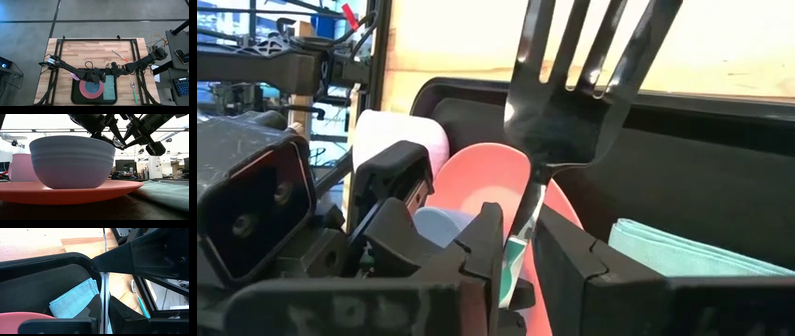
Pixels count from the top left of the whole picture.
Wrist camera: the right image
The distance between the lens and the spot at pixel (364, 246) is six inches.
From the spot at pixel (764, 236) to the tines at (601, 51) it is six inches.
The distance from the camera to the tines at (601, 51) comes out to three inches.
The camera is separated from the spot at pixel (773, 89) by six inches.
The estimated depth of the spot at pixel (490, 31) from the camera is thirteen inches.
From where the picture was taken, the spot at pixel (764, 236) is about six inches away.
